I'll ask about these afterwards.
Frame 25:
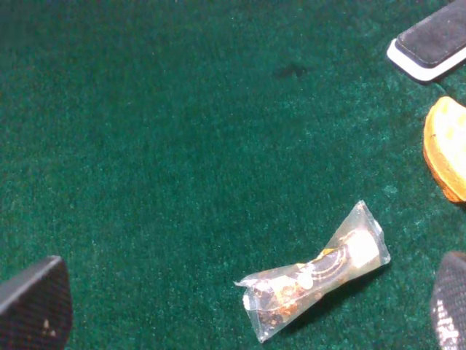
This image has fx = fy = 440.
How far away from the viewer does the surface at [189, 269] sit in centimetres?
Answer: 37.9 cm, roughly.
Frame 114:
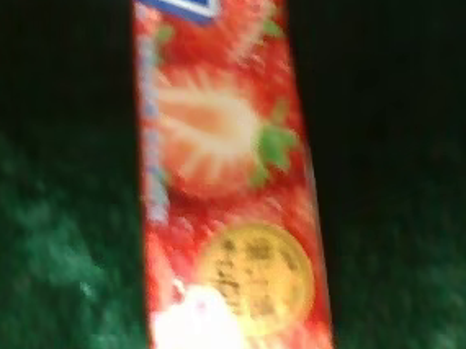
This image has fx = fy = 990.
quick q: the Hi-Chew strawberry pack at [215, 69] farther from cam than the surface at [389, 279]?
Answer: no
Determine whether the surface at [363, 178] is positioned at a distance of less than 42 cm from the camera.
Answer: yes
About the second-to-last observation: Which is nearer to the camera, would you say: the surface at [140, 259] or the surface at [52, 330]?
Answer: The closer one is the surface at [52, 330].
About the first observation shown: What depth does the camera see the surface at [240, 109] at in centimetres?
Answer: I'd say 47.6 cm.
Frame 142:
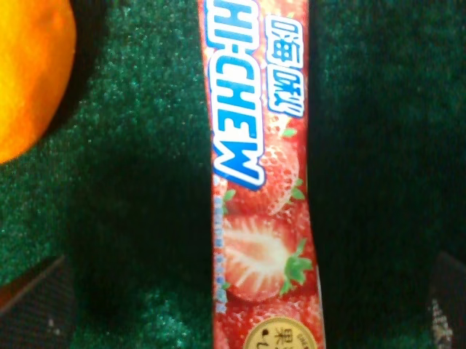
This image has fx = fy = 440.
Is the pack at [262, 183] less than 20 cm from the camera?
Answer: yes
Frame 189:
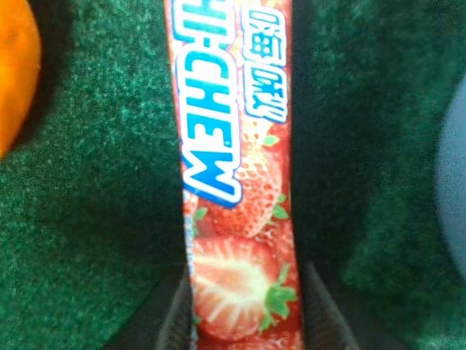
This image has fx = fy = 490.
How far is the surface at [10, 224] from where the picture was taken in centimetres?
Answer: About 13.4 cm.
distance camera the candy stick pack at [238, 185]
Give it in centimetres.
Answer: I'd estimate 10.8 cm.
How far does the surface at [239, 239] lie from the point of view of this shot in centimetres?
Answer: Around 10.8 cm.
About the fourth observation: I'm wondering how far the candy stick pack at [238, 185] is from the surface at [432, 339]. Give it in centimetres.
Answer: Approximately 6.6 cm.
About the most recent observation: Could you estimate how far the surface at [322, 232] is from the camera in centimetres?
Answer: Somewhere near 12.8 cm.
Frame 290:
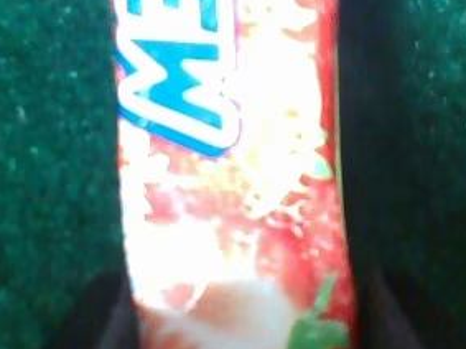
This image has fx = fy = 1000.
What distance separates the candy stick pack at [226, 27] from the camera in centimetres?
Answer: About 10.7 cm.
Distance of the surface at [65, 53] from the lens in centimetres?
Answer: The surface at [65, 53] sits about 14.2 cm away.
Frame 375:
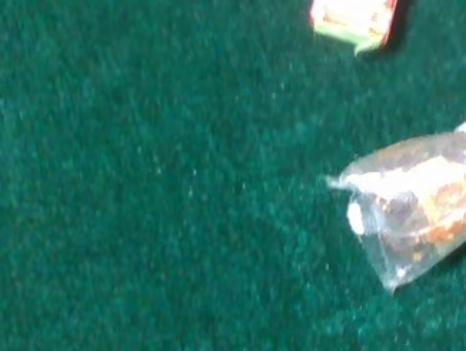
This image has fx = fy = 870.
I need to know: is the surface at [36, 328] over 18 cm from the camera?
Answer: yes
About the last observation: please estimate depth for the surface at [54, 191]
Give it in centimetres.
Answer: It's 33.7 cm away.
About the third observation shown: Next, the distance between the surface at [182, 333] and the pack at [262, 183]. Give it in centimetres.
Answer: Just about 5.6 cm.
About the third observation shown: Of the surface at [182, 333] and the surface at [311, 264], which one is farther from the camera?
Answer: The surface at [182, 333] is the more distant one.
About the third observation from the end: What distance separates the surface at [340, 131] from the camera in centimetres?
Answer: Looks like 12.8 cm.
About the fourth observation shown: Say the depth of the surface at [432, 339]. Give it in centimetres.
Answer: Estimated at 12.7 cm.
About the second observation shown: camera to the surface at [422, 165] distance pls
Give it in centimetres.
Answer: About 18.5 cm.
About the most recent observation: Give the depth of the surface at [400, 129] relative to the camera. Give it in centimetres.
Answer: 32.9 cm or so.
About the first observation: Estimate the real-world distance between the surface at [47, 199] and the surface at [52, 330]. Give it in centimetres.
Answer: The distance is about 34.0 cm.
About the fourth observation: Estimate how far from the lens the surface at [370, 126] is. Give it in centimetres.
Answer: Roughly 12.7 cm.
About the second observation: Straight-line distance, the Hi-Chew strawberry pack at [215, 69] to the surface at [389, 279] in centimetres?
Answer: That's roughly 5.3 cm.
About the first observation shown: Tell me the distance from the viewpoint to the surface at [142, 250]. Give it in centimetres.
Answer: The camera is 38.9 cm from the surface at [142, 250].
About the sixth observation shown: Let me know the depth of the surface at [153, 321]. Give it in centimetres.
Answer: The depth is 32.6 cm.
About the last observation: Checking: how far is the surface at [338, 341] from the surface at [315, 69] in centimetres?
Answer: Just about 10.3 cm.
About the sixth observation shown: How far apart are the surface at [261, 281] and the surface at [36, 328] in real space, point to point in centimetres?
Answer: Best guess: 8.5 cm.
